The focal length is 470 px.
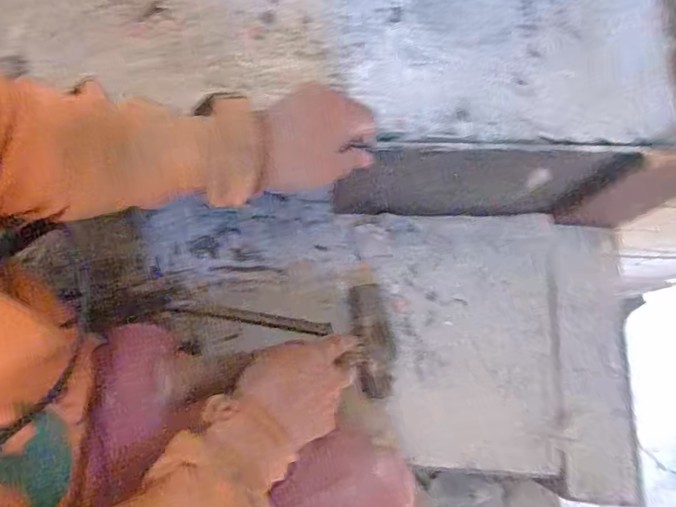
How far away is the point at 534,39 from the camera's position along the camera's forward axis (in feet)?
1.503

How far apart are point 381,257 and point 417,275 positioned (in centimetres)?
4.7

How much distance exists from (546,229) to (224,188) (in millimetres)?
398

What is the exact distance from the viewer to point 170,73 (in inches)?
16.57

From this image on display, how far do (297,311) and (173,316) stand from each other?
5.66 inches

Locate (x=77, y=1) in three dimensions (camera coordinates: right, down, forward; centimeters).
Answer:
(-24.9, -24.1, 43.3)

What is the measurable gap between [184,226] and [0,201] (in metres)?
0.258

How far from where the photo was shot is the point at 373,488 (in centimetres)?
40.9

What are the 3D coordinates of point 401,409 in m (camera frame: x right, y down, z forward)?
(0.070, 0.174, 0.537)

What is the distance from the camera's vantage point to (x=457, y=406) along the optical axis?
0.541m

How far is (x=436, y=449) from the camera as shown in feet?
1.728

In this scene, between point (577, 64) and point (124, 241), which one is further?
point (124, 241)

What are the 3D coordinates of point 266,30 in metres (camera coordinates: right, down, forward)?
(-0.067, -0.208, 0.439)

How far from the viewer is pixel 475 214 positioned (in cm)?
58.7

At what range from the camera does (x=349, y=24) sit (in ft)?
1.467

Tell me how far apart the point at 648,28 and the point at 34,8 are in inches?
22.58

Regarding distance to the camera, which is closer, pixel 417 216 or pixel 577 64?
pixel 577 64

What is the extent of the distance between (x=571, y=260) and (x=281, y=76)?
38.8cm

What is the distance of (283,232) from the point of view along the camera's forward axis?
569 millimetres

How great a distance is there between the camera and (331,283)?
0.561 meters

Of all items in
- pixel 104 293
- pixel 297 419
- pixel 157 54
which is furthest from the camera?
pixel 104 293

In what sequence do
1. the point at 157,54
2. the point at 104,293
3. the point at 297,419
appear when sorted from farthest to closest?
the point at 104,293
the point at 157,54
the point at 297,419
